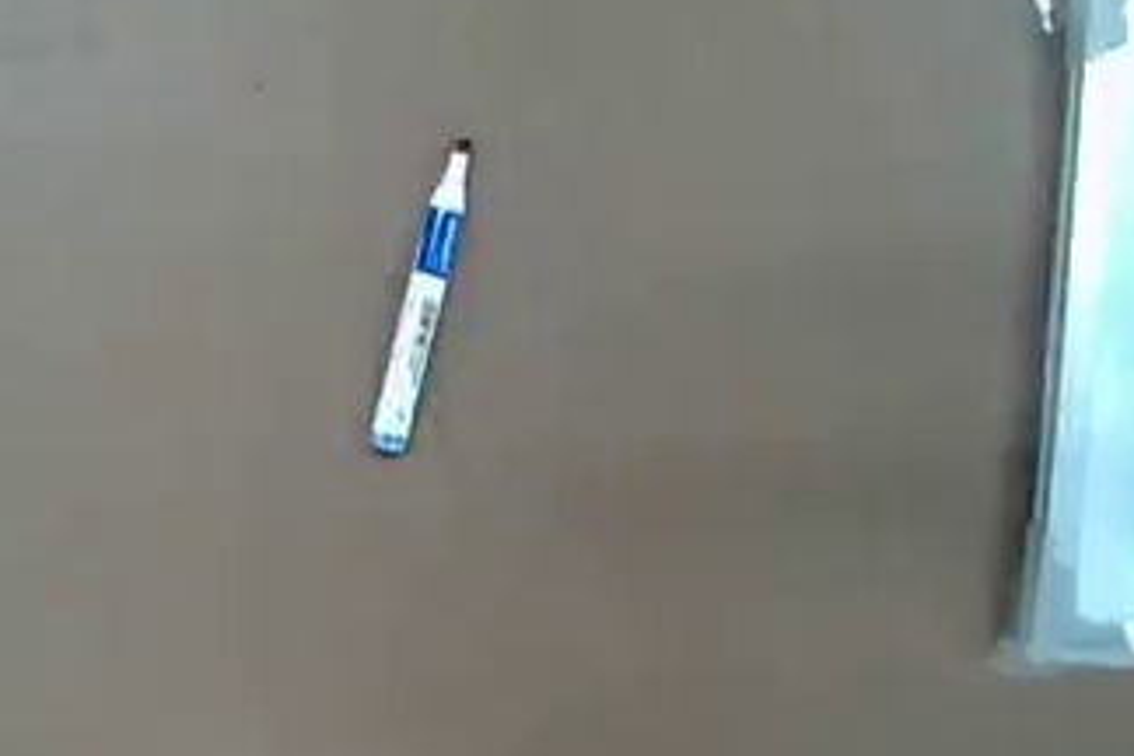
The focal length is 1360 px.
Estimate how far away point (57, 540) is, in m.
0.601
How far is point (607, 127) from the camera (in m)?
0.557
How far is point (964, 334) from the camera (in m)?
0.566
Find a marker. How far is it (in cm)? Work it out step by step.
Pixel: (446, 204)
Edges: (386, 452), (462, 142)
Size in pixels = sqrt((462 - 386)^2 + (452 - 142)^2) = 319 px
Actual size: about 13.4 cm
Depth = focal length * actual size / size in pixels = 1360 * 13.4 / 319 = 57.1 cm
